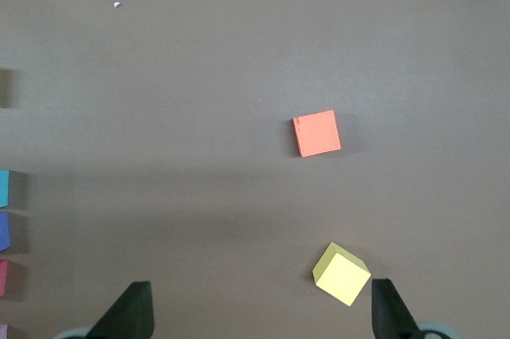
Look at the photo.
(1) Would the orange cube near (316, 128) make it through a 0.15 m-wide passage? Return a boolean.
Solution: True
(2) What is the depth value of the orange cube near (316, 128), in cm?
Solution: 54.5 cm
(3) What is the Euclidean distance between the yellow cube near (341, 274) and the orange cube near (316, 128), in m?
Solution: 0.225 m
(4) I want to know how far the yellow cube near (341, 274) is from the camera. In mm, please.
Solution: 563 mm
